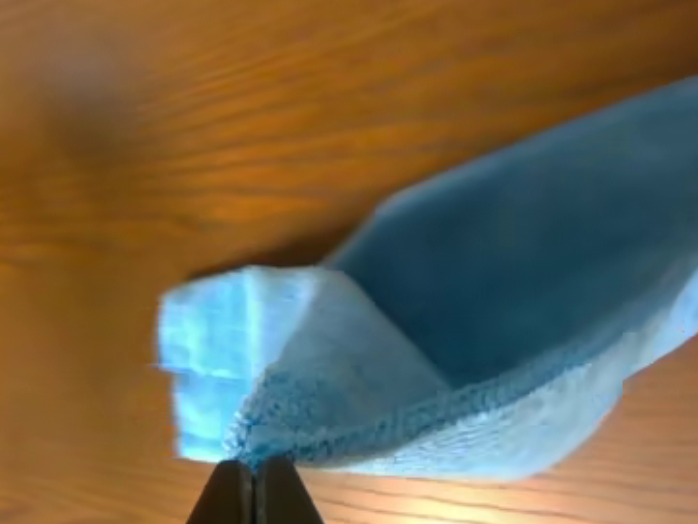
- Depth reading at the cloth @ (505, 335) (centimeters)? A rough figure will do.
- 26 cm.
- For this photo, is the spot at (683, 457) or the spot at (165, 323) closer to the camera?
- The spot at (683, 457).
- Which one's further back, the spot at (178, 457) or the spot at (669, 66)?
- The spot at (178, 457).
- Do you think the spot at (345, 262) or the spot at (142, 457) is closer to the camera?
- The spot at (345, 262).
- How long would a straight line from the spot at (683, 457) to the cloth @ (505, 335) be (centimeters)? A rough figure will do.
- 8 cm.
